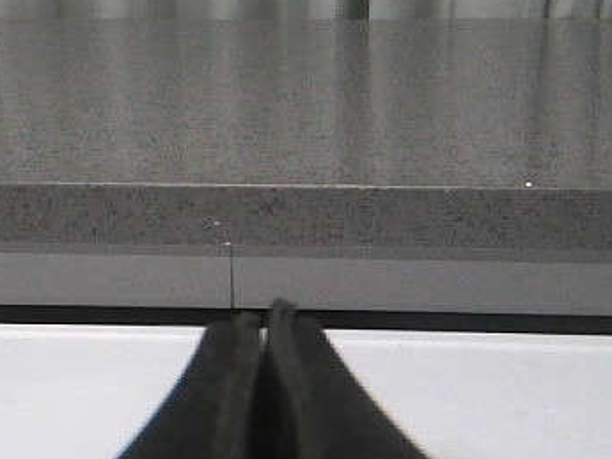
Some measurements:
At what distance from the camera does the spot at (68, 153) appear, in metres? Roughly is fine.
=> Approximately 0.58 metres.
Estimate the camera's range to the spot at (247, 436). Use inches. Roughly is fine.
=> Approximately 4 inches.
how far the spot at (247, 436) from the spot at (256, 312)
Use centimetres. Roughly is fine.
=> Approximately 48 centimetres.
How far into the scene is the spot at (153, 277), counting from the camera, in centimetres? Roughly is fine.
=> Approximately 55 centimetres.
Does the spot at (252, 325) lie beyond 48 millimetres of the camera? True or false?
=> True.
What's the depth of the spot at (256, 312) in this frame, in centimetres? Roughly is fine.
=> Approximately 57 centimetres.
